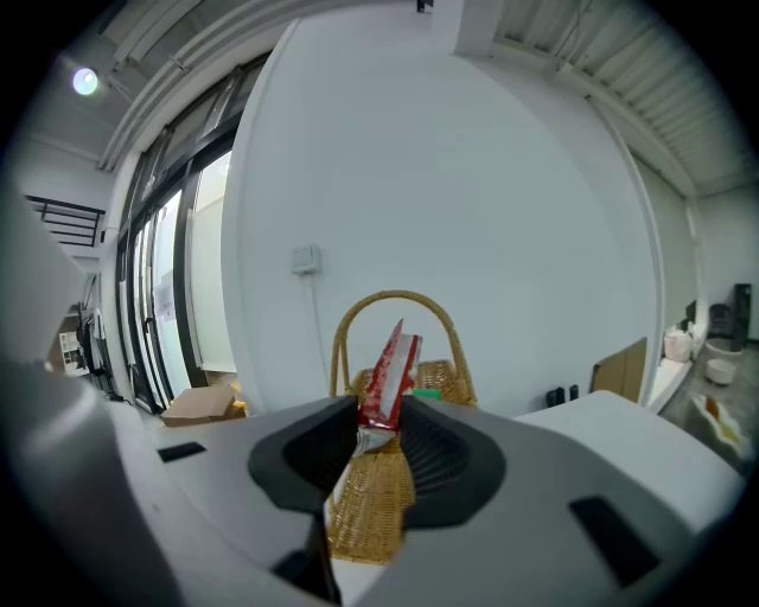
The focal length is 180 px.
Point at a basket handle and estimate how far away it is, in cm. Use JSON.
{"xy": [340, 338], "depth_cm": 20.3}
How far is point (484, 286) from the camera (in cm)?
48.9
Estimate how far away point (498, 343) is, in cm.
49.0
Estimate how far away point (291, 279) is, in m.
0.541
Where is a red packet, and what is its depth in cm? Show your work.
Pixel: (394, 376)
Edge pixels: (373, 369), (412, 384)
Apparent size = sqrt((412 - 373)**2 + (384 - 369)**2) = 42 px
Actual size ~ 2.8 cm
Distance from the camera = focal length * actual size / apparent size = 180 * 2.8 / 42 = 12.0 cm
